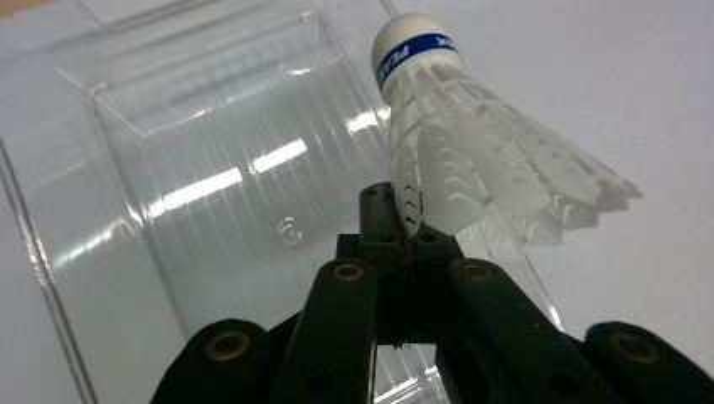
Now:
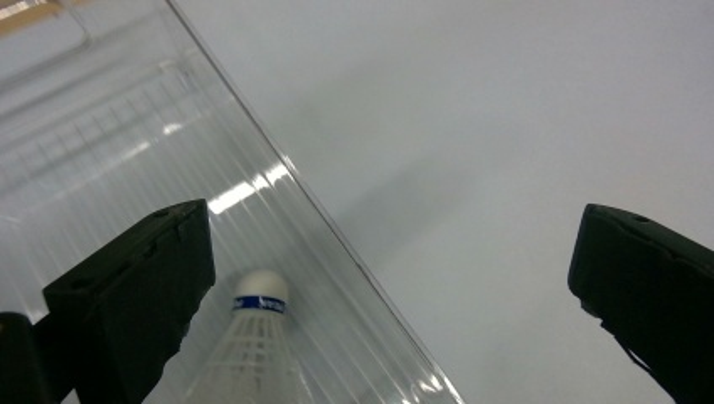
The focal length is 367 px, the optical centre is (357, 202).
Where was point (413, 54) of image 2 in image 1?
[542, 41]
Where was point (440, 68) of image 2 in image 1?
[566, 59]
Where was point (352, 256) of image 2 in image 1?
hidden
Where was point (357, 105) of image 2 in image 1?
[481, 81]
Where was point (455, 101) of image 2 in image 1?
[576, 95]
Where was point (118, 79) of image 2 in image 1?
[265, 18]
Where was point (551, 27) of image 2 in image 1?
[689, 34]
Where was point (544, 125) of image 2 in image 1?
[660, 134]
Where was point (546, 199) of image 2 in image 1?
[648, 207]
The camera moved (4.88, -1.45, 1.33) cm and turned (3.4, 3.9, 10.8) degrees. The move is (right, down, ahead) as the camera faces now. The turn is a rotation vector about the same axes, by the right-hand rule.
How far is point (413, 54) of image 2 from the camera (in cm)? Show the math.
Same point in image 1: (542, 41)
Lens distortion: small
Without the rotation = (542, 41) rotated by (-3.4, -3.9, -10.8) degrees = (478, 43)
Parallax in x = 478 - 413 = 65 px
Pixels from centre = 478 - 357 = 121 px
Depth = (focal length * move right - pixels from centre * move ahead) / parallax = (367 * 4.88 - 121 * 1.33) / 65 = (1790.96 - 160.93) / 65 = 1630.03 / 65 = 25.1 cm
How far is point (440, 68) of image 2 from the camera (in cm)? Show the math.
Same point in image 1: (566, 59)
Lens distortion: small
Without the rotation = (566, 59) rotated by (-3.4, -3.9, -10.8) degrees = (504, 56)
Parallax in x = 504 - 440 = 64 px
Pixels from centre = 504 - 357 = 147 px
Depth = (focal length * move right - pixels from centre * move ahead) / parallax = (367 * 4.88 - 147 * 1.33) / 64 = (1790.96 - 195.51) / 64 = 1595.45 / 64 = 24.9 cm
